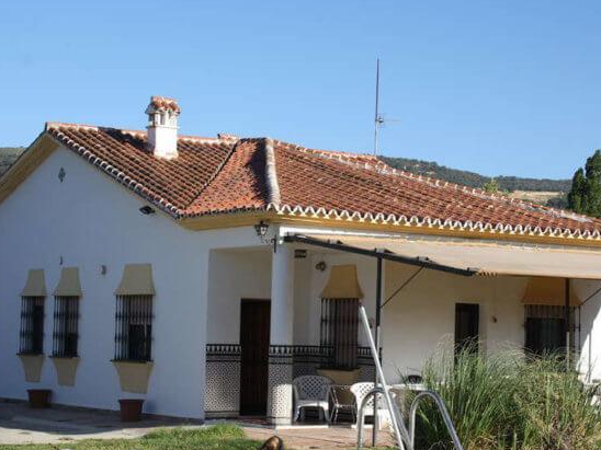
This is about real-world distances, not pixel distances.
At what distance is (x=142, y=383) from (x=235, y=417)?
252 centimetres

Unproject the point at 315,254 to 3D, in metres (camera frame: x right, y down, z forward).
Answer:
(0.27, 0.55, 21.93)

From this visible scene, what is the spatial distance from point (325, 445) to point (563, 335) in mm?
8660

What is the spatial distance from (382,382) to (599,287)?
510 inches

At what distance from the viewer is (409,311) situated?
20975 mm

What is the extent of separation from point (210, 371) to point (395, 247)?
4.21 m

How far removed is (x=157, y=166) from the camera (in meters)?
24.3

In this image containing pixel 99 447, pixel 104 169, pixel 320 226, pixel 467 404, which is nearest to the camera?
pixel 467 404

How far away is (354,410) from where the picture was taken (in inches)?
788

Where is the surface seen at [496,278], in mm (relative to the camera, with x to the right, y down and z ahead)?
(3724, 1022, 22513)

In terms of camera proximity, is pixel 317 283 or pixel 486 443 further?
pixel 317 283

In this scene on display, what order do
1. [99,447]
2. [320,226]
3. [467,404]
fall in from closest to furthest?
1. [467,404]
2. [99,447]
3. [320,226]

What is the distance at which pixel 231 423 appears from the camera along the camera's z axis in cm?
1981

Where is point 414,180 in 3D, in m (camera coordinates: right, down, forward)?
(2.42, -0.96, 25.27)

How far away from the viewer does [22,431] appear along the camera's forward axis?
763 inches

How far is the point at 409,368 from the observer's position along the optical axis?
67.5 ft

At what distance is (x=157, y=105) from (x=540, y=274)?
10.3 meters

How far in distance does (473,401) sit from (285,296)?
689cm

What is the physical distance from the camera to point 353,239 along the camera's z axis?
19.8 meters

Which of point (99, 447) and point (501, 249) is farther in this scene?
point (501, 249)

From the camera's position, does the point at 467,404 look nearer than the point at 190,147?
Yes

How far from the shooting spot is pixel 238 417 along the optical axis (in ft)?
68.1

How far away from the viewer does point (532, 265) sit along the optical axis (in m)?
18.7
